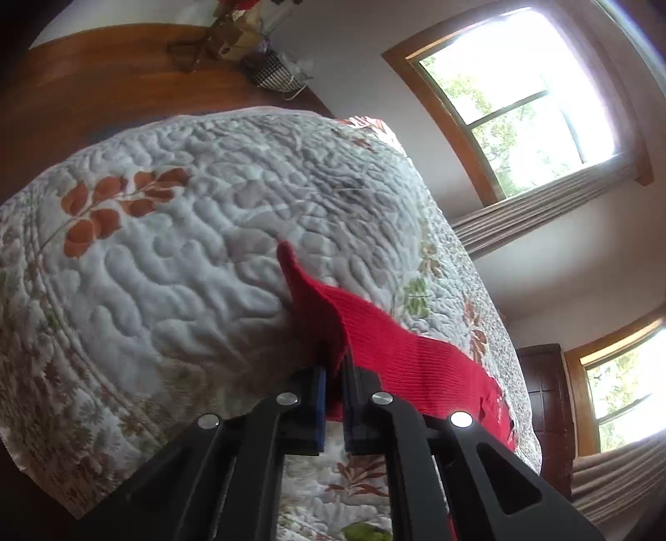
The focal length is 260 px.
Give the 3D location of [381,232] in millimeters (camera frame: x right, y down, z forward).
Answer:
(44, -46, 228)

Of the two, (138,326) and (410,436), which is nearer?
(410,436)

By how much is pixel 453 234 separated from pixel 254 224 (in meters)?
0.509

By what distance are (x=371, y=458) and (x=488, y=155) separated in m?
2.173

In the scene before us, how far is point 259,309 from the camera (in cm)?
13.5

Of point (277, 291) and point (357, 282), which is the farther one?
point (357, 282)

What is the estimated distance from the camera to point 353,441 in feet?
0.215

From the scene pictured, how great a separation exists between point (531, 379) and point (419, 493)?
2.190m

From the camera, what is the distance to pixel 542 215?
1.405m

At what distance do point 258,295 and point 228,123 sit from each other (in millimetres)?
166

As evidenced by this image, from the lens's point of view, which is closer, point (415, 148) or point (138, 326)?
point (138, 326)

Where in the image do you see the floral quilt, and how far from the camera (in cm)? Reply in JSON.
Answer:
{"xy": [187, 258], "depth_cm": 11.7}

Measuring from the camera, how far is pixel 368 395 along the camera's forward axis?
3.17 inches

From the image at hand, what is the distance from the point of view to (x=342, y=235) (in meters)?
0.197

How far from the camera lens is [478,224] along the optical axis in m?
1.690

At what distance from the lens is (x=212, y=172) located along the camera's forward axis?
0.148m

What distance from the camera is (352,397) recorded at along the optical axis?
0.079 m

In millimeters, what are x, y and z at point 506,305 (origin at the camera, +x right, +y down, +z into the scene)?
(1711, 220, 2084)
